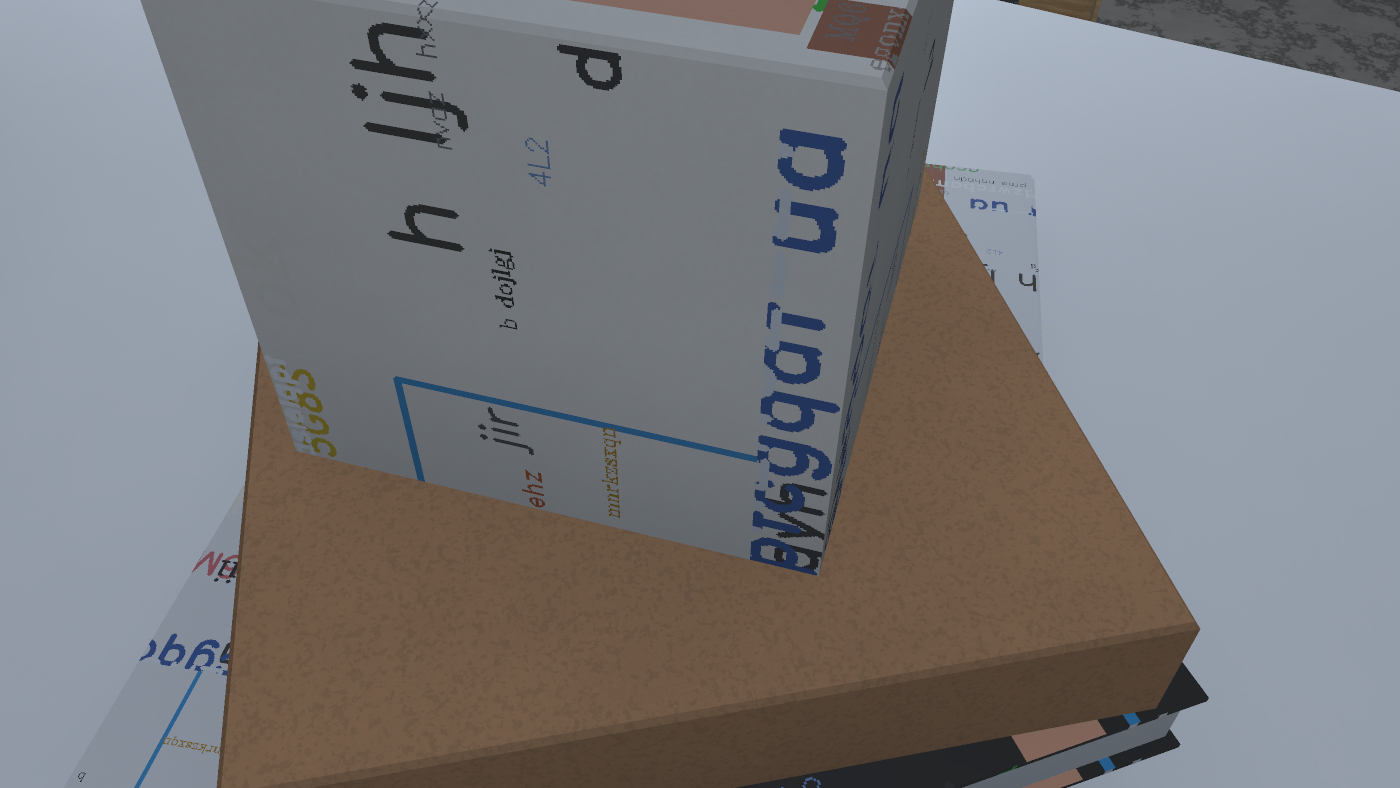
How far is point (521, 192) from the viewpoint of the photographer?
130mm

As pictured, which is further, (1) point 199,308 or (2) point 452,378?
(1) point 199,308

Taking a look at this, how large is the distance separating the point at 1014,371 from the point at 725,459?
0.07 metres

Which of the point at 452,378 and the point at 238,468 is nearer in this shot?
the point at 452,378

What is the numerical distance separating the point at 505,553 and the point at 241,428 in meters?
0.12

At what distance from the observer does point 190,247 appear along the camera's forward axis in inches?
11.77

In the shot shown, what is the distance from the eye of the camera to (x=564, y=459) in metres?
0.16

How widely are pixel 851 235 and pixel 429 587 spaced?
0.262 ft

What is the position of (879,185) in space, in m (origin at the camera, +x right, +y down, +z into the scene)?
(0.019, -0.022, 0.123)

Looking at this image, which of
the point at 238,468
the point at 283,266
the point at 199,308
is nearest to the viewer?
the point at 283,266

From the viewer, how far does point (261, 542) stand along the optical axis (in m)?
0.17

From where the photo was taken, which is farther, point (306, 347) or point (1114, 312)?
point (1114, 312)

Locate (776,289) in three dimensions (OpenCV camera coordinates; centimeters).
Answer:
(0.8, -1.2, 12.9)

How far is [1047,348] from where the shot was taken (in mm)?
276

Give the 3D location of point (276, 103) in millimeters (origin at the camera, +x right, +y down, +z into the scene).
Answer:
(-48, -33, 131)

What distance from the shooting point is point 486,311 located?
0.14 m

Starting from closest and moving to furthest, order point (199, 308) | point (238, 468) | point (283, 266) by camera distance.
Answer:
point (283, 266) → point (238, 468) → point (199, 308)

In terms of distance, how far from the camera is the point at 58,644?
215mm

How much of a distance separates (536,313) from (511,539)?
0.04 metres

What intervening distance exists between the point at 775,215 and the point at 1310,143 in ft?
0.92

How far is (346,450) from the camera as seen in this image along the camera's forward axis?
0.17 metres

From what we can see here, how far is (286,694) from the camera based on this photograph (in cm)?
15.0
